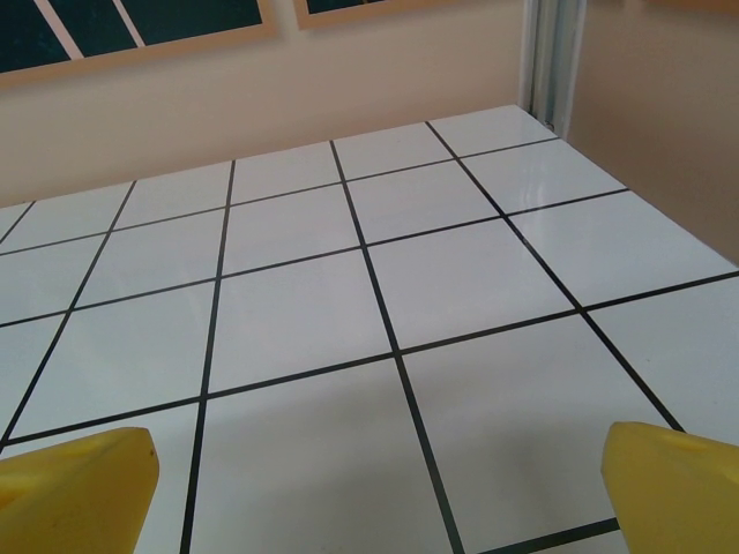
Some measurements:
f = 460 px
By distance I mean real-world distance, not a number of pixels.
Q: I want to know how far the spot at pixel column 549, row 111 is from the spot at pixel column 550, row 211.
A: 0.218 meters
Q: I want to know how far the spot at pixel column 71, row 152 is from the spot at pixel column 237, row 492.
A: 0.405 meters
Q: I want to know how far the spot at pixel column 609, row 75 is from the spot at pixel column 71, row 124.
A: 0.494 meters
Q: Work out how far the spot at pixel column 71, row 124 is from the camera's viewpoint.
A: 0.424 meters
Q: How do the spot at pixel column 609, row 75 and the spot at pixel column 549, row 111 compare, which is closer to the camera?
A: the spot at pixel column 609, row 75
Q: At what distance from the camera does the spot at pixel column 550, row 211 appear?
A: 0.313 meters
